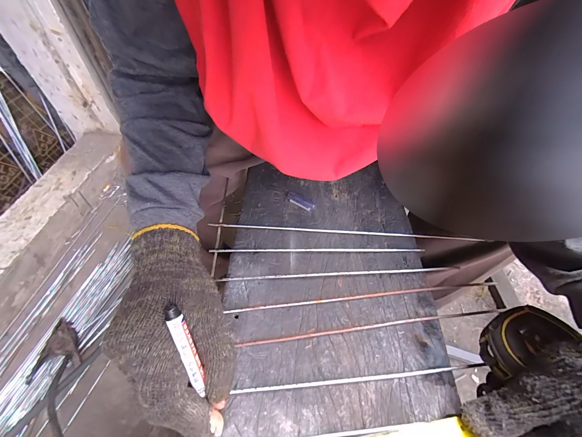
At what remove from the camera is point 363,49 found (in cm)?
18.9

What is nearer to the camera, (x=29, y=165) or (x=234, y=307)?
(x=234, y=307)

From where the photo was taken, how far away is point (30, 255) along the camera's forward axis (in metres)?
0.690

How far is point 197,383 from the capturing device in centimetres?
19.3

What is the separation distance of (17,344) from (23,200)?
0.418 m

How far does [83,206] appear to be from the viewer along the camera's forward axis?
0.847 meters

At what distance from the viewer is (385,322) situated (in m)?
0.289

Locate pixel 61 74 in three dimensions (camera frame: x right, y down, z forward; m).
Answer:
(-0.732, -0.458, 0.830)

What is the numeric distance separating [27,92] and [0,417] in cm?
95.7

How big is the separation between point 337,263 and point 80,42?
3.296 ft

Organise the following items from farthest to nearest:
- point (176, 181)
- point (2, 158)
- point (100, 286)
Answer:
point (2, 158) > point (100, 286) > point (176, 181)

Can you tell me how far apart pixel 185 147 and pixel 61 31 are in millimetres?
847

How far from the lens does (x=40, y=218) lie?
74.0 centimetres

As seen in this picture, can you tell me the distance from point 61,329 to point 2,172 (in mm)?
573

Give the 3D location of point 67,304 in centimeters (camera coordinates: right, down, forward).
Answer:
(-58.2, 22.3, 67.8)

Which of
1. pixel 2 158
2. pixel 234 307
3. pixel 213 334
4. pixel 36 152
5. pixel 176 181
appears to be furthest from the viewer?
pixel 36 152

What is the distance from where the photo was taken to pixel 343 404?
9.61 inches

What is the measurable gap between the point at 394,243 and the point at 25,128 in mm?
1204

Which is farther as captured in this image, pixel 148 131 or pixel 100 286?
pixel 100 286

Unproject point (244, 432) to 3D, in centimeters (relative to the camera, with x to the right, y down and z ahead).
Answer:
(-4.0, 18.6, 22.7)

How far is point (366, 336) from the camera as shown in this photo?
0.924ft

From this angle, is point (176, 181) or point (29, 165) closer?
point (176, 181)

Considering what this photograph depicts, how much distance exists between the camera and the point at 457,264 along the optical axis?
15.48 inches
